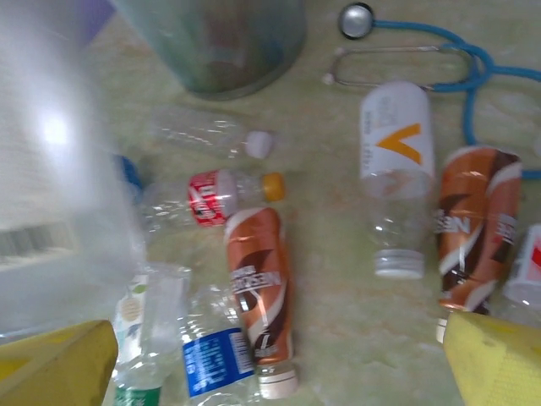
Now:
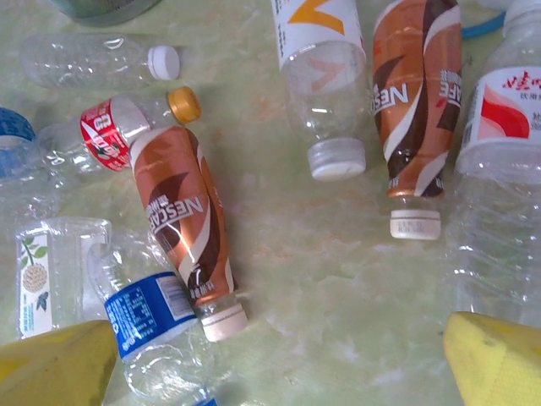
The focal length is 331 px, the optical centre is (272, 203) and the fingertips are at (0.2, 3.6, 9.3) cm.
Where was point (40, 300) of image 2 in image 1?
[132, 330]
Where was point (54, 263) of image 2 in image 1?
[149, 300]
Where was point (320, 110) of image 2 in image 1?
[390, 220]
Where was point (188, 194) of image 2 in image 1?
[271, 269]
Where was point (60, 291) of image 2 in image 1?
[148, 325]
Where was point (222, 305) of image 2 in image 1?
[280, 369]
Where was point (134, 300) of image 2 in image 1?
[212, 349]
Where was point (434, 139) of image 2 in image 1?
[486, 268]
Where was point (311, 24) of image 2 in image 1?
[395, 152]
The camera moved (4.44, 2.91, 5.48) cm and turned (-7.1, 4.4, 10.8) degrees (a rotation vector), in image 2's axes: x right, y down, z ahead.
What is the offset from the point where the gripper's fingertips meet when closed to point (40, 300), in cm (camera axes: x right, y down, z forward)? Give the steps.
Match in image 1: (132, 330)
Lens distortion: small
With the camera's turn undone = (132, 330) rotated by (7.1, -4.4, -10.8) degrees = (131, 314)
Disparity in x = 131 - 40 = 91 px
Pixels from centre = 131 - 272 = -141 px
Depth = (focal length · move right - pixels from centre · move ahead) / disparity = (331 · 4.44 - (-141) · 5.48) / 91 = (1469.64 - (-772.68)) / 91 = 2242.32 / 91 = 24.6 cm
Right of the camera ≈ -17.5 cm
Down from the camera ≈ 7.3 cm
From the fingertips = (right, down, depth) - fingertips = (-17.5, 7.3, 24.6) - (0.2, 3.6, 9.3) = (-17.7, 3.7, 15.3) cm
Would closing now pinch that exact spot? no
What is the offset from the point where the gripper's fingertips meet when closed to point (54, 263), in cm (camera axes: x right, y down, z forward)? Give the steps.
Match in image 1: (149, 300)
Lens distortion: small
With the camera's turn undone = (149, 300) rotated by (7.1, -4.4, -10.8) degrees = (141, 283)
Disparity in x = 141 - 54 = 87 px
Pixels from centre = 141 - 272 = -131 px
Depth = (focal length · move right - pixels from centre · move ahead) / disparity = (331 · 4.44 - (-131) · 5.48) / 87 = (1469.64 - (-717.88)) / 87 = 2187.52 / 87 = 25.1 cm
Right of the camera ≈ -16.8 cm
Down from the camera ≈ 4.6 cm
From the fingertips = (right, down, depth) - fingertips = (-16.8, 4.6, 25.1) - (0.2, 3.6, 9.3) = (-17.0, 1.0, 15.8) cm
Would closing now pinch that exact spot? no
